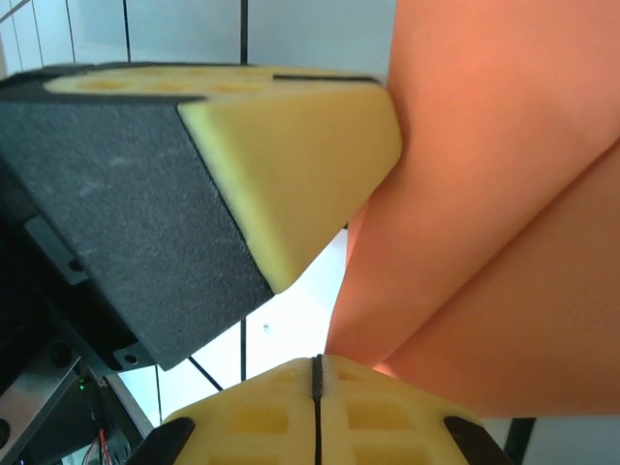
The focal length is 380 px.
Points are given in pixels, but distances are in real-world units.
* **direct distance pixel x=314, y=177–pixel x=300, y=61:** 5.4cm
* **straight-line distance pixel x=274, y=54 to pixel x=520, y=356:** 10.0cm
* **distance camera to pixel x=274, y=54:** 11.1cm
